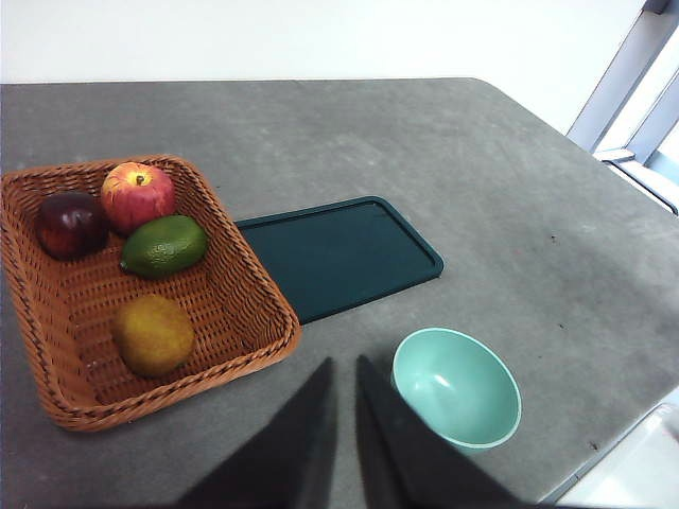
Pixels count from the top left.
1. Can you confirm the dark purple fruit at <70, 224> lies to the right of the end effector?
No
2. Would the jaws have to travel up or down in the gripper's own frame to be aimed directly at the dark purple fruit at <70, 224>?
The gripper should go down.
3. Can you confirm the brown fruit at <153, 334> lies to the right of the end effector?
No
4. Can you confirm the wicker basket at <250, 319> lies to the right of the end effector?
No
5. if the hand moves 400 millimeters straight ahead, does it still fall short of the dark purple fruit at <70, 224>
No
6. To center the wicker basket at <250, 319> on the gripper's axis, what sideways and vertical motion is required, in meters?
Move the gripper 0.091 meters left and 0.143 meters down.
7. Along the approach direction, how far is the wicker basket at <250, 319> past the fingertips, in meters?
0.295 meters forward.
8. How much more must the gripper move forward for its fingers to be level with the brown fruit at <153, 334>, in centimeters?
Roughly 23.3 centimeters ahead of the tips.
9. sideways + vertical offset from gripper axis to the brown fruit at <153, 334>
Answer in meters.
To center the brown fruit at <153, 334> on the tool axis, the gripper moves 0.155 meters left and 0.123 meters down.
